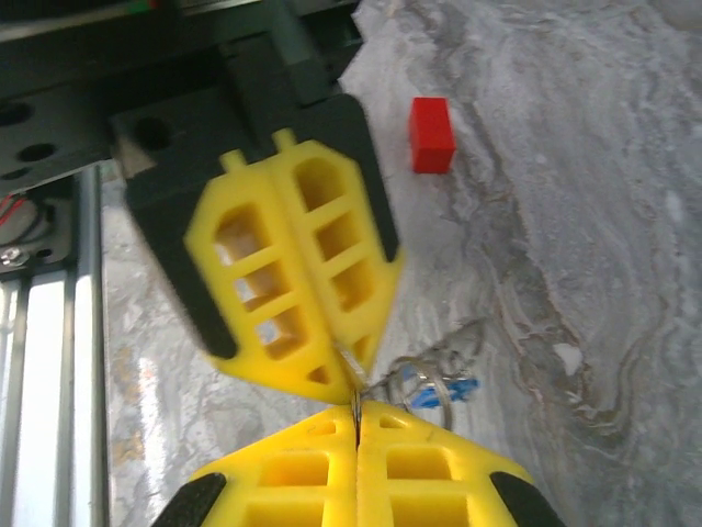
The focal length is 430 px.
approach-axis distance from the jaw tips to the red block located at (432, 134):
28.3cm
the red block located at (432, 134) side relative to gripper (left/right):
Right
